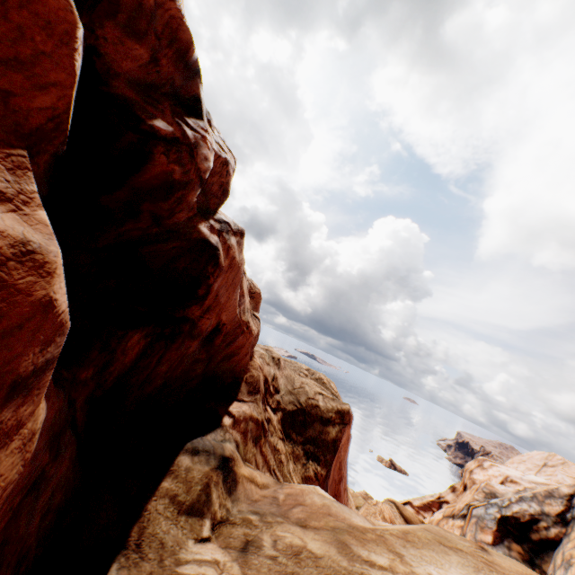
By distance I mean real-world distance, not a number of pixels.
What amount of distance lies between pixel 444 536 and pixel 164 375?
26.1ft

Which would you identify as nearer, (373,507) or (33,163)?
(33,163)

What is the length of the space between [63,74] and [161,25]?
342 cm

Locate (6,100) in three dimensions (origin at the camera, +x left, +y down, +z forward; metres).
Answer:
(3.06, -2.04, 3.13)

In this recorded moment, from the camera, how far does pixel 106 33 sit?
4949mm

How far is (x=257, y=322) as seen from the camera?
49.3ft

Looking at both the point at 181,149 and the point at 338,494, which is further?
the point at 338,494

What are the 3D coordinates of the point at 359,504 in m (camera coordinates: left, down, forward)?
(-7.76, 23.27, 30.83)

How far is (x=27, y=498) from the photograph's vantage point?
3.79 metres

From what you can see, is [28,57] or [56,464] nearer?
[28,57]

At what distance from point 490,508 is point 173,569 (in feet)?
89.2

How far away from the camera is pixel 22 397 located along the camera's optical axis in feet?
10.5

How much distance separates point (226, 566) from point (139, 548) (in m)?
1.59

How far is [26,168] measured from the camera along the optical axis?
3.33m

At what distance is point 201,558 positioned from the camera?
5289 mm

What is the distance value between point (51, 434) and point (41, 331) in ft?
6.71

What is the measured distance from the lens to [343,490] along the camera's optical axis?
53.0ft

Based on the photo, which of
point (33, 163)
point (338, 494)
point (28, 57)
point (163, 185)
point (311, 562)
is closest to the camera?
point (28, 57)

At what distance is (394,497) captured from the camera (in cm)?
7381

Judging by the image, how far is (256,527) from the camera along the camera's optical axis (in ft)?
20.7

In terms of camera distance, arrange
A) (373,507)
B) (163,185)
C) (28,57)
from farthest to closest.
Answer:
1. (373,507)
2. (163,185)
3. (28,57)

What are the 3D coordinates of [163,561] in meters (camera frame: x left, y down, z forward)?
(2.21, 4.86, 5.11)

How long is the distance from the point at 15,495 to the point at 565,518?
97.9 feet
